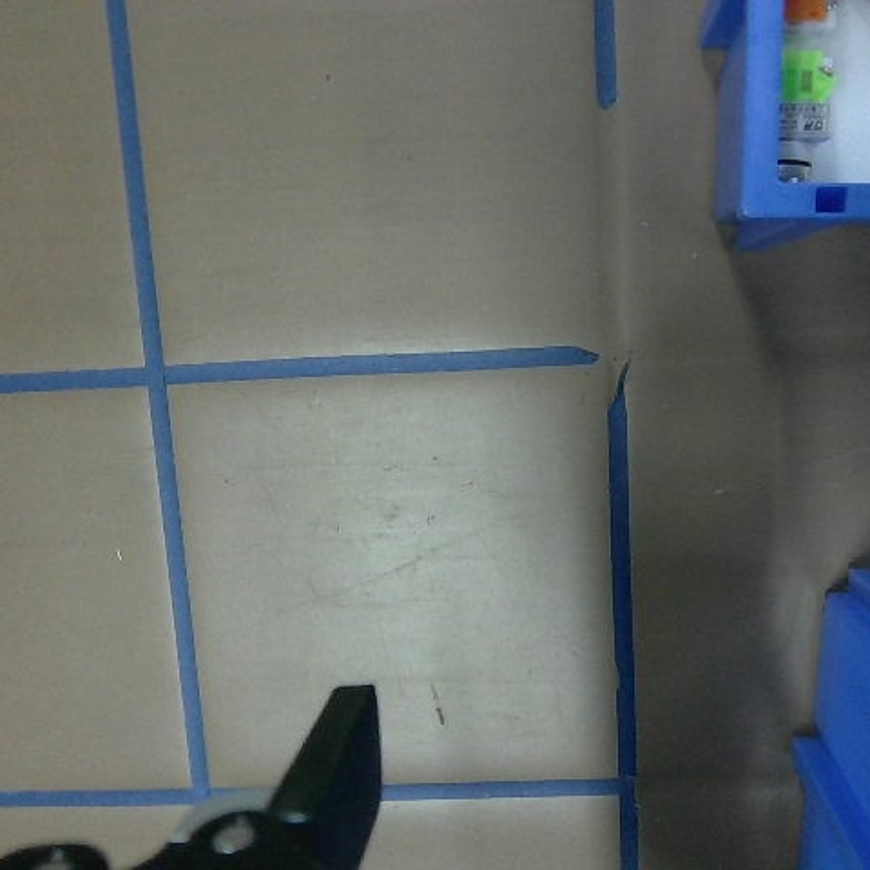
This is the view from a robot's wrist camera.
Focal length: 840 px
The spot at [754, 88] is 11.7 centimeters above the table.
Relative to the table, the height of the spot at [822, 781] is 4.8 centimeters.
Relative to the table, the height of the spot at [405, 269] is 0.0 centimeters.
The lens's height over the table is 43.5 centimeters.
